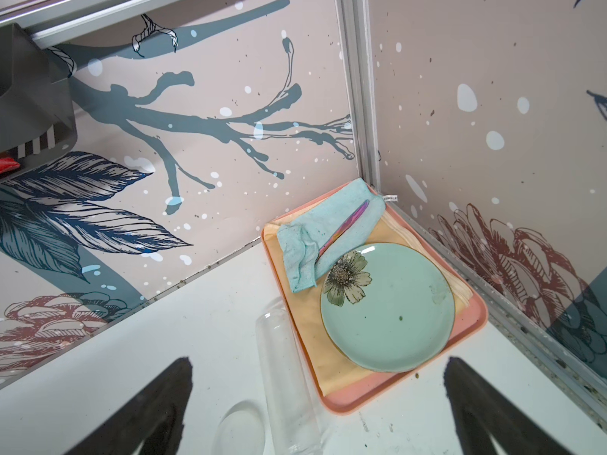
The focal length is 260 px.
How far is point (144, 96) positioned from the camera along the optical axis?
0.392 meters

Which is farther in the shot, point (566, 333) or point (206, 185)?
point (206, 185)

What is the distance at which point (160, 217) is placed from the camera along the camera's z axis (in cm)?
50.4

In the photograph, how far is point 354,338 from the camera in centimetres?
37.4

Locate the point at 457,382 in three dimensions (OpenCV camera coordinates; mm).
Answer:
(51, 47, 82)

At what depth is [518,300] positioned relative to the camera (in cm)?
39.0

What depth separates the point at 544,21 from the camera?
8.40 inches

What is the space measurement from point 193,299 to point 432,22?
57.4cm

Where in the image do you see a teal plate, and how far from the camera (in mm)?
(388, 311), 387 mm

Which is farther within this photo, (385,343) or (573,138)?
(385,343)

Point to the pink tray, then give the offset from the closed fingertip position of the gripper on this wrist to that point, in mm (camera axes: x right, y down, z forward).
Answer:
(364, 397), offset (76, 159, 239)

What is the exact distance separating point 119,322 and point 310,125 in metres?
0.535

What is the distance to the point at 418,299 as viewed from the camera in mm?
385

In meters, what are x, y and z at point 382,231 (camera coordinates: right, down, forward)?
(0.157, 0.007, 0.495)

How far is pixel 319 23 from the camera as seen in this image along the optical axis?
421mm

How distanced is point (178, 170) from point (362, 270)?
37.0 cm

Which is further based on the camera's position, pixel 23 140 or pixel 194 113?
pixel 194 113

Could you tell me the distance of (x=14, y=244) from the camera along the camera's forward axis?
1.419ft

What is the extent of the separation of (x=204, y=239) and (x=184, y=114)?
24.3cm
